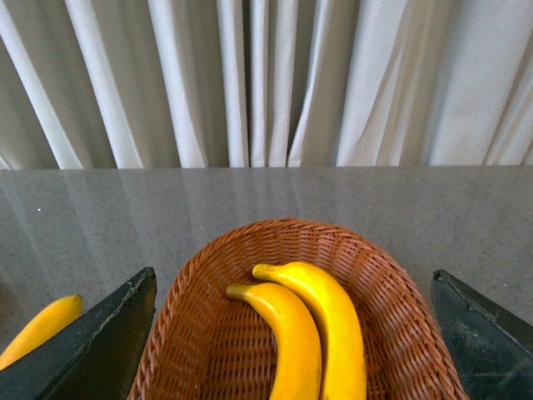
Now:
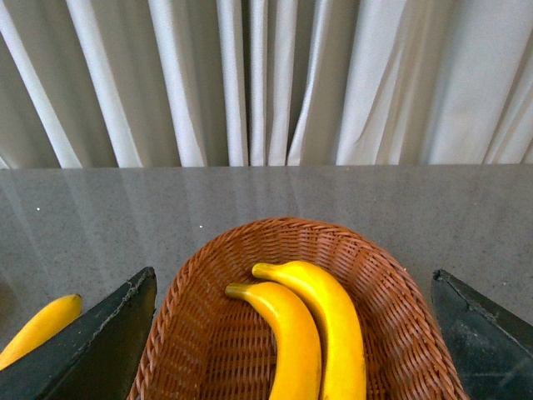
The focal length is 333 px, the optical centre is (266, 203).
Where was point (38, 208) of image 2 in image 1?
[39, 209]
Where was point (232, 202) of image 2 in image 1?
[233, 203]
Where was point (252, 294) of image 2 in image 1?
[253, 295]
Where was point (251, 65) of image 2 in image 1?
[251, 66]
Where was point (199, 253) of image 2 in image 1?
[200, 254]
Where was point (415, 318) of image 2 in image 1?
[416, 319]
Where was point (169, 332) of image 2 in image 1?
[170, 332]
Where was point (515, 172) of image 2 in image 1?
[515, 174]
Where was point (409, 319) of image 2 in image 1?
[409, 320]
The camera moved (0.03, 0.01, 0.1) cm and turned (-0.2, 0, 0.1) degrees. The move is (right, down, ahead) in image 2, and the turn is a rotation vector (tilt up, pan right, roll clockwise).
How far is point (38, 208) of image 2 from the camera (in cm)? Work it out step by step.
In image 1: (39, 209)
Lens distortion: small
Corrected for the turn = (39, 209) rotated by (0.2, 0, -0.1) degrees = (39, 208)
Disparity in x = 39 - 38 = 1 px, too small to triangulate
Depth by eye ≈ 55.9 cm
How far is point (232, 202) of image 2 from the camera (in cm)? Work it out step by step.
In image 1: (233, 203)
Lens distortion: small
Corrected for the turn = (233, 203) rotated by (0.2, 0, -0.1) degrees = (233, 202)
Disparity in x = 233 - 232 = 1 px, too small to triangulate
Depth by eye ≈ 56.7 cm
